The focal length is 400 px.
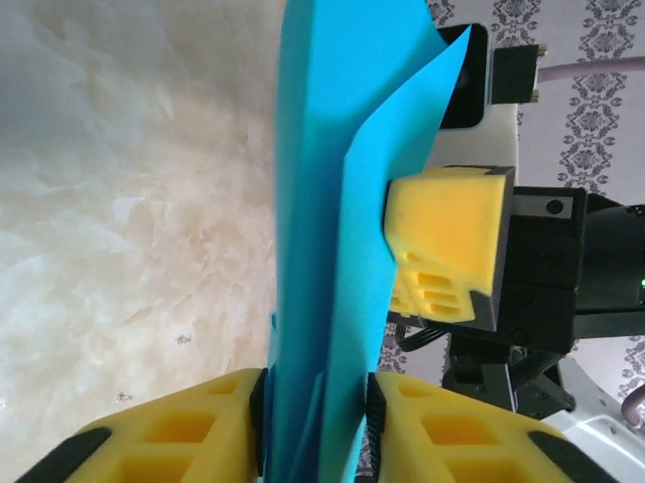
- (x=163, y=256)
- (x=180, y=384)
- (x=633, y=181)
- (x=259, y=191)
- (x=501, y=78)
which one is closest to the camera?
(x=501, y=78)

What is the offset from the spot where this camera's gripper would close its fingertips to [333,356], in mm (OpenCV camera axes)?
(3, -12, -13)

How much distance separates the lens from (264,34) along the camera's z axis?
0.309 m

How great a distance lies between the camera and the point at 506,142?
172mm

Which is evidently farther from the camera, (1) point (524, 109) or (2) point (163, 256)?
(1) point (524, 109)

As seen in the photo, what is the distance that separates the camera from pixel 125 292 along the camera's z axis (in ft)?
0.697

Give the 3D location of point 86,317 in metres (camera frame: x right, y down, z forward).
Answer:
(-0.112, 0.035, 0.191)

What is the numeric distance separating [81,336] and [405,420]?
178mm

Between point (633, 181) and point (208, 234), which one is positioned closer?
point (208, 234)

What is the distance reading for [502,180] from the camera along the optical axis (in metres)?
0.104

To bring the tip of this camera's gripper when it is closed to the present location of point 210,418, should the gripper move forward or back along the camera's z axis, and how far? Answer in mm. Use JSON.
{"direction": "back", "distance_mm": 23}

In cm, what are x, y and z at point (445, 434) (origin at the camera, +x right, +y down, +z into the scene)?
(2.4, 3.5, 7.2)

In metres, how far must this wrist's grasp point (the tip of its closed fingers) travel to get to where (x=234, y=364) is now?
0.263

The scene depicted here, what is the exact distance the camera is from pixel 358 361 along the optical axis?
0.089 metres

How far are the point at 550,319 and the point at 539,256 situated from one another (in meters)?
0.024

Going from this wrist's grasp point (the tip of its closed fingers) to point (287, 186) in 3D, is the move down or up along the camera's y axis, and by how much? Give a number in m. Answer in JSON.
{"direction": "up", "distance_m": 0.046}

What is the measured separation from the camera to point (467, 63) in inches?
6.47

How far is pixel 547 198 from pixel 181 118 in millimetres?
198

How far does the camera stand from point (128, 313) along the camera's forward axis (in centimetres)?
21.7

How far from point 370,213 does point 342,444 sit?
0.052 metres

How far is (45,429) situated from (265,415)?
15.6 cm

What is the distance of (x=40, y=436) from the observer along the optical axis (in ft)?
0.580

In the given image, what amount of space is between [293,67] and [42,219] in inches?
5.57

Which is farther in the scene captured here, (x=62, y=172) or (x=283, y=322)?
(x=62, y=172)

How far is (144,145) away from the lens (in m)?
0.211

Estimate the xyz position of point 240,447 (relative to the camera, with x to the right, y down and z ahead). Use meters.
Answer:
(-0.012, 0.033, 0.064)

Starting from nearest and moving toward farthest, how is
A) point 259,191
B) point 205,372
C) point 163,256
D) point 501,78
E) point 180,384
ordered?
point 501,78 < point 163,256 < point 180,384 < point 205,372 < point 259,191
